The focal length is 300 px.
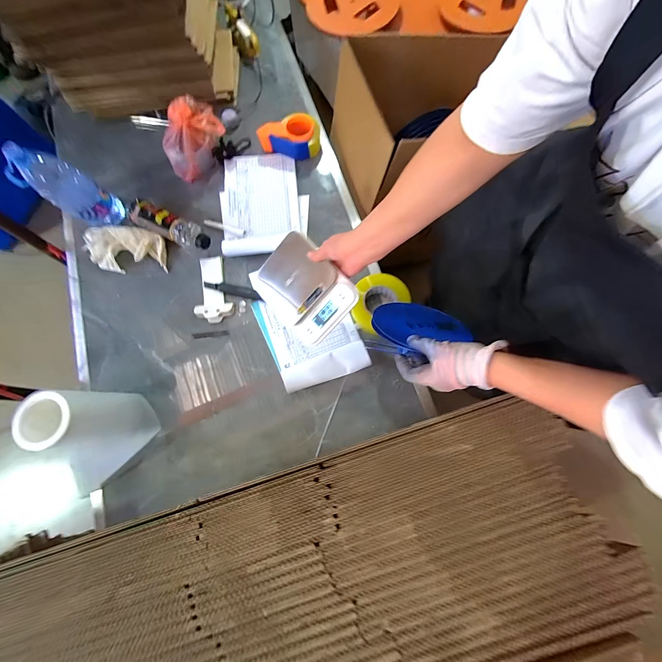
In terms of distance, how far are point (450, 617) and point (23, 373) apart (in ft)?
7.71

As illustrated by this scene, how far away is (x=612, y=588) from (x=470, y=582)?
18.6 cm

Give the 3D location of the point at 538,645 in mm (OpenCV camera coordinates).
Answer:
(270, 409, 389)

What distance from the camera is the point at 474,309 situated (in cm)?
61.5

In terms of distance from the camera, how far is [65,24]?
70.2 cm

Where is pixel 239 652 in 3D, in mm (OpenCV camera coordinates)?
(-121, 426, 396)

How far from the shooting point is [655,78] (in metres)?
0.17

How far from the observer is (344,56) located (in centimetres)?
74.2

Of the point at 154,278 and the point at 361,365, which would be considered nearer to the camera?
the point at 361,365

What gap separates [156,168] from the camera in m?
0.89

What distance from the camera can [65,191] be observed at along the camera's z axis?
2.319 ft

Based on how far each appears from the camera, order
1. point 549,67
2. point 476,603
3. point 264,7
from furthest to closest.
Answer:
point 264,7 > point 476,603 > point 549,67

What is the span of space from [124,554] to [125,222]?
810mm

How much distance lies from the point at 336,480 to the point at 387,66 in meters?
1.00

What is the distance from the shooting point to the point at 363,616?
400mm

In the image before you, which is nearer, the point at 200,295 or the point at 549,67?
the point at 549,67

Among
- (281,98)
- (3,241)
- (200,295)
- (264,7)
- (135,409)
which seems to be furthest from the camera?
(3,241)

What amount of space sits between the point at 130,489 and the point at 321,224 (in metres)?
0.78

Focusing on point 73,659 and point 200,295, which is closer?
point 73,659

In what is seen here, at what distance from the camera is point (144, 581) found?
0.42m

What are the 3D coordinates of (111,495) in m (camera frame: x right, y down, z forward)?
(-0.485, 0.363, 0.661)

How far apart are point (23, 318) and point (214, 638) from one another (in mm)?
2103

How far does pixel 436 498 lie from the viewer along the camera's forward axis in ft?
1.41
